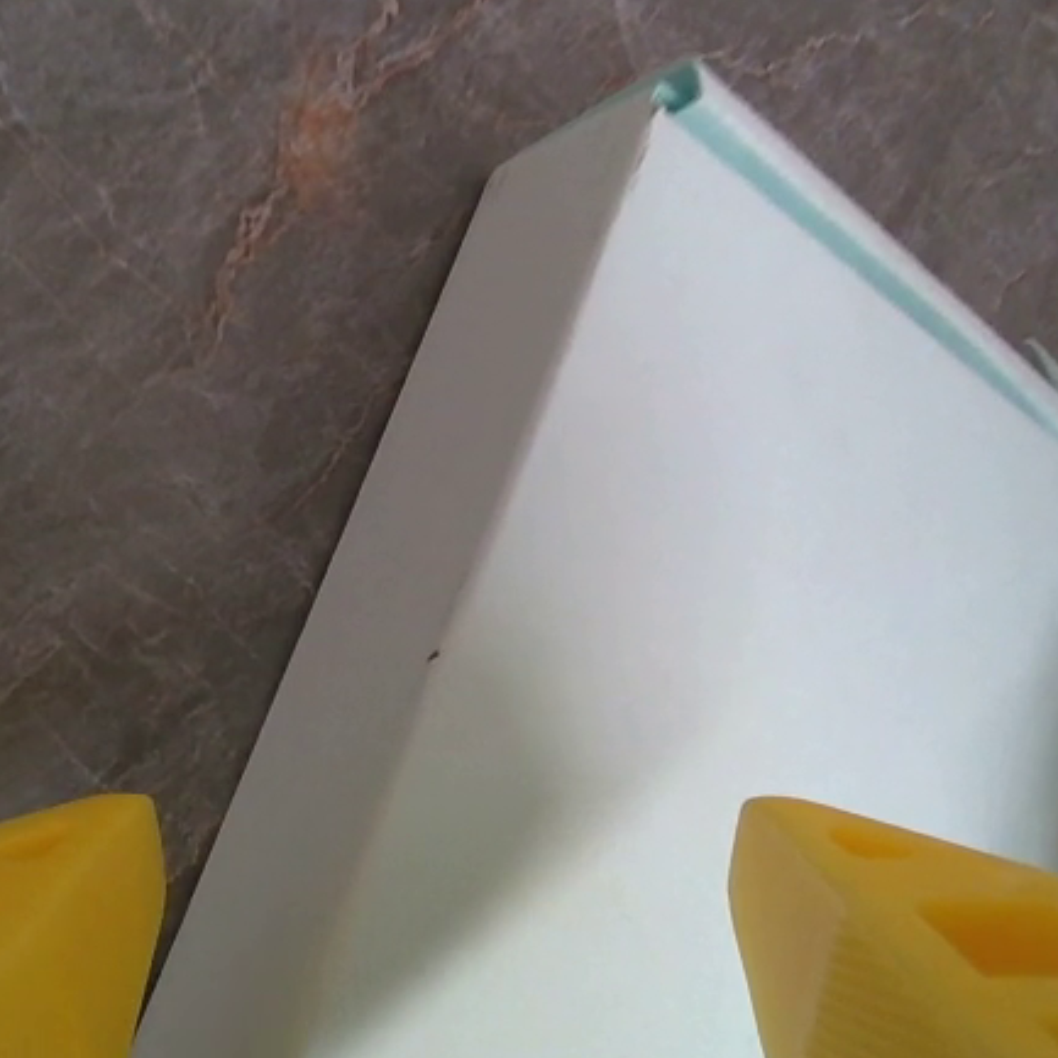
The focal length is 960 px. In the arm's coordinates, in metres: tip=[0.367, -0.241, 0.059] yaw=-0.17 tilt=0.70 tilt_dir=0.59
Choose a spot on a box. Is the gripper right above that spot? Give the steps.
Box: at (741, 629)
Going straight down, the gripper lands at: (431, 831)
Offset right in the image: about 0.043 m
Offset up in the image: about 0.017 m
Image right, in the arm's axes = (cos(yaw), sin(yaw)) = (cos(-0.17), sin(-0.17)) = (0.986, -0.169)
Image up, in the arm's axes = (-sin(yaw), cos(yaw)) = (0.169, 0.986)
Move = offset right * image right + offset up * image up = 0.043 * (0.986, -0.169) + 0.017 * (0.169, 0.986) = (0.045, 0.009) m
Target = tip + move = (0.367, -0.241) + (0.045, 0.009) = (0.412, -0.232) m
Distance to move = sqrt(0.045^2 + 0.009^2) = 0.046 m
Lined up (within 0.02 m)? 0.046 >= 0.02, so no
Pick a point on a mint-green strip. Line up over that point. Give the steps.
Mint-green strip: at (861, 238)
Going straight down, the gripper lands at: (431, 831)
Offset right in the image: about 0.063 m
Offset up in the image: about 0.066 m
Image right, in the arm's axes = (cos(yaw), sin(yaw)) = (cos(-0.17), sin(-0.17)) = (0.986, -0.169)
Image up, in the arm's axes = (-sin(yaw), cos(yaw)) = (0.169, 0.986)
Move = offset right * image right + offset up * image up = 0.063 * (0.986, -0.169) + 0.066 * (0.169, 0.986) = (0.073, 0.054) m
Target = tip + move = (0.367, -0.241) + (0.073, 0.054) = (0.440, -0.187) m
Distance to move = sqrt(0.073^2 + 0.054^2) = 0.091 m
Lined up before the move (within 0.02 m)? 0.091 >= 0.02, so no
